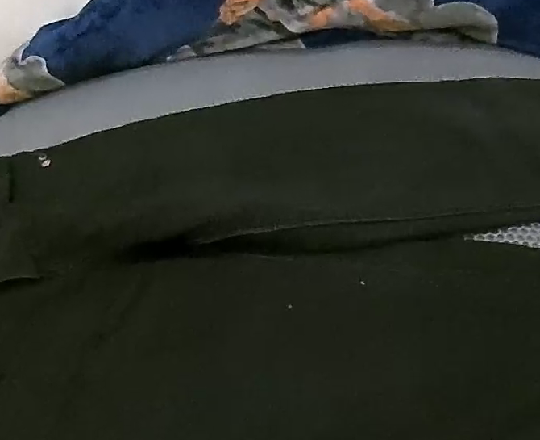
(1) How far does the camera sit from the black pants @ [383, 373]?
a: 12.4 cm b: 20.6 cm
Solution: b
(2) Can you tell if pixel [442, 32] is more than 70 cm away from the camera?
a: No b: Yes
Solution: a
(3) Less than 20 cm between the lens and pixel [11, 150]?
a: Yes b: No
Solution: b
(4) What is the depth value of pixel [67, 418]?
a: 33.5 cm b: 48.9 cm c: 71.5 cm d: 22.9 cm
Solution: d
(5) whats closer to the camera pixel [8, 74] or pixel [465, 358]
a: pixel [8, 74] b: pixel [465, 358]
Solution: b
